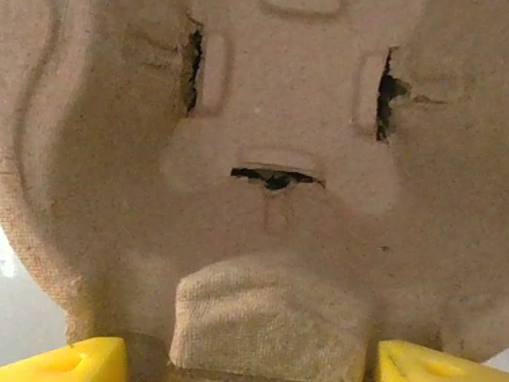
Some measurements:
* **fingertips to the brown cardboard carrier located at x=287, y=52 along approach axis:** 55 mm
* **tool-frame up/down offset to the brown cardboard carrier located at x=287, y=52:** 42 mm up
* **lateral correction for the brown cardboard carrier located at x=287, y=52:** 8 mm right
